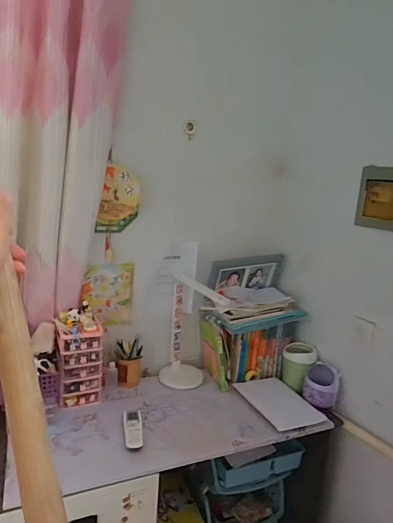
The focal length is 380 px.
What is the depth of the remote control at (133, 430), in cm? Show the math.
Edge pixels: (131, 410), (134, 450)
Actual span across the line of sight ≈ 12.6 cm
Span in the image = √((134 - 131)² + (450 - 410)²) = 40 px
Distance = focal length · actual span / span in the image = 380 · 12.6 / 40 = 119.7 cm
